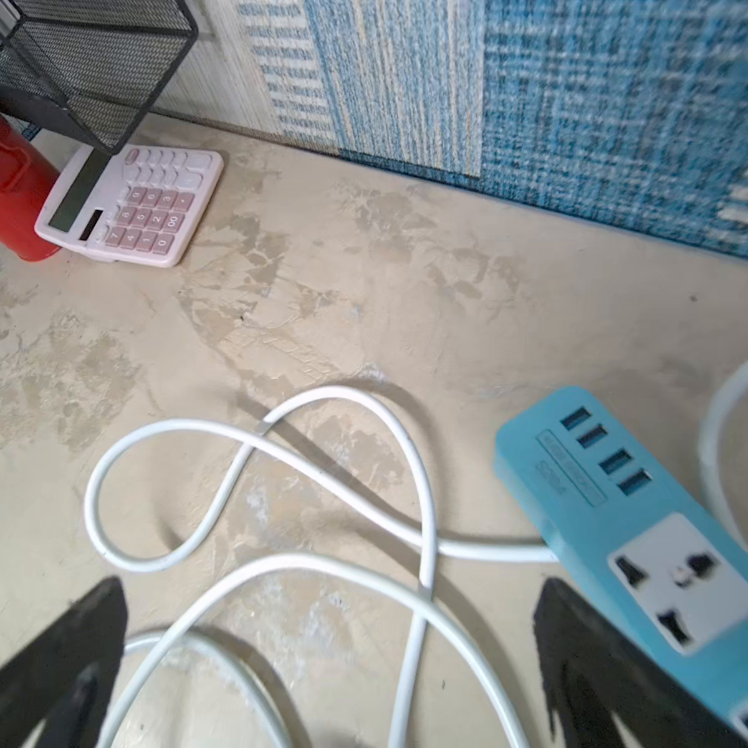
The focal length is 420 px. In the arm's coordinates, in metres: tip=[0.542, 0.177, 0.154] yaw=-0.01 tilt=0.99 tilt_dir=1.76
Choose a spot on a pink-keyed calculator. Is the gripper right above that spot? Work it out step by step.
Pink-keyed calculator: at (135, 204)
Going straight down, the gripper lands at: (411, 613)
Offset right in the image ≈ -0.222 m
Offset up in the image ≈ 0.306 m
Image right, in the arm's axes = (cos(yaw), sin(yaw)) = (cos(-0.01), sin(-0.01)) = (1.000, -0.010)
Image up, in the arm's axes = (-sin(yaw), cos(yaw)) = (0.010, 1.000)
Move = offset right × image right + offset up × image up = -0.222 × (1.000, -0.010) + 0.306 × (0.010, 1.000) = (-0.219, 0.308) m
Goal = tip + move = (0.542, 0.177) + (-0.219, 0.308) = (0.323, 0.485) m
Distance to move = √((-0.219)² + 0.308²) = 0.378 m
Lined up (within 0.02 m)? 0.378 ≥ 0.02, so no
